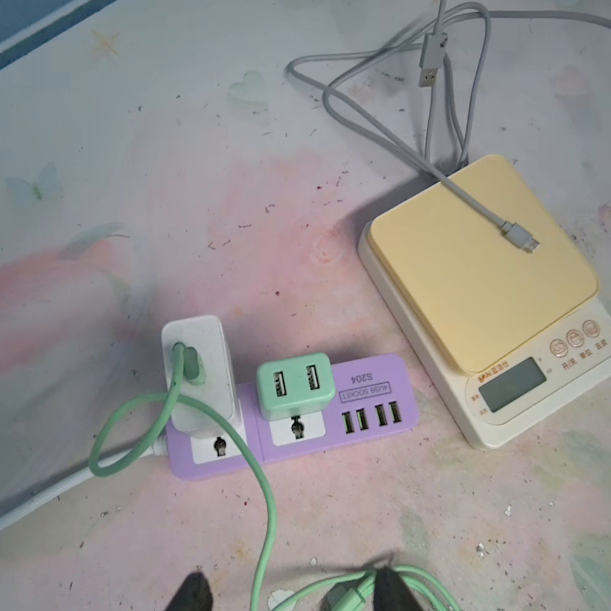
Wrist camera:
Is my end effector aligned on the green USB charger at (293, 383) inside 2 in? yes
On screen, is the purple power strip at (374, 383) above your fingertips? yes
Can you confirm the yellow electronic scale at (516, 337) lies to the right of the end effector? yes
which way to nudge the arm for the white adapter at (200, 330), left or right left
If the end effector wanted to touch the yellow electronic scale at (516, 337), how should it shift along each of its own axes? right 15.2 cm / down 3.2 cm / forward 18.3 cm
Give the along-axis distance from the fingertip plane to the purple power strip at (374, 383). 16.2 cm
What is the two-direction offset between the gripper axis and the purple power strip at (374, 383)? right 5.4 cm / down 5.3 cm
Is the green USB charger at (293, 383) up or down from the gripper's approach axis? down
